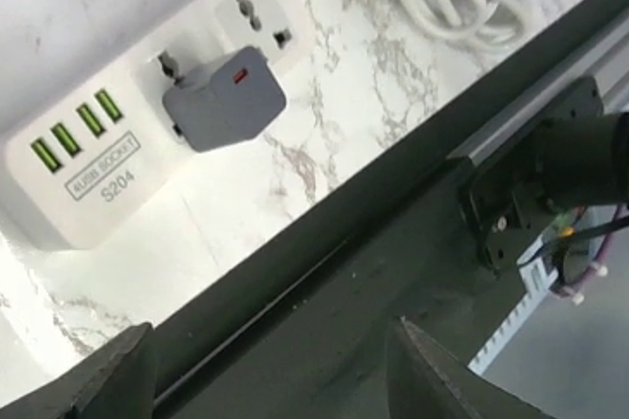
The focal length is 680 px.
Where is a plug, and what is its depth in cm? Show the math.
Position in the image: (228, 99)
Endpoints: (176, 128), (275, 76)
Size in pixels = √((275 − 176)² + (128 − 76)²) = 112 px
Physical size ≈ 4.4 cm
Distance from the camera = focal length × physical size ÷ size in pixels = 680 × 4.4 ÷ 112 = 26.7 cm
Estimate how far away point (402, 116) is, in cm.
40.1
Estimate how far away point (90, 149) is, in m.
0.246
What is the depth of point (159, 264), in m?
0.298
